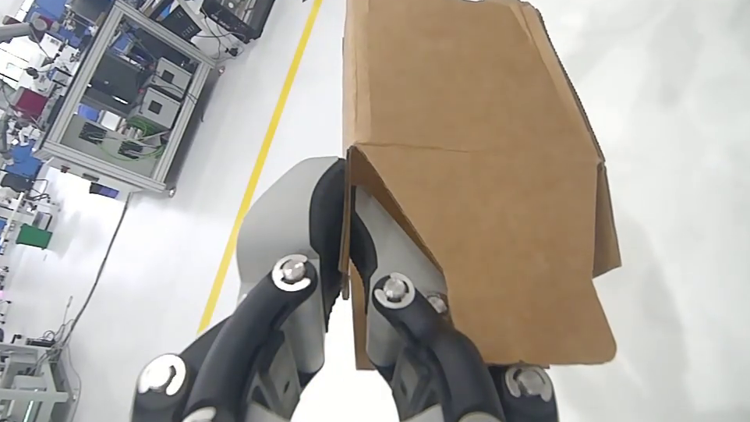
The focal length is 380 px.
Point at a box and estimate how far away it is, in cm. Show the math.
Pixel: (468, 132)
Edges: (347, 177), (600, 151)
Size in pixels = sqrt((600 - 347)^2 + (177 - 151)^2) = 254 px
Real size: about 8.1 cm
Distance from the camera = focal length * real size / size in pixels = 380 * 8.1 / 254 = 12.1 cm
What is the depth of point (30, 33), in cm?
258.4
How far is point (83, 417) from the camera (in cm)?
265.5
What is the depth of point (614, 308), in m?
0.318
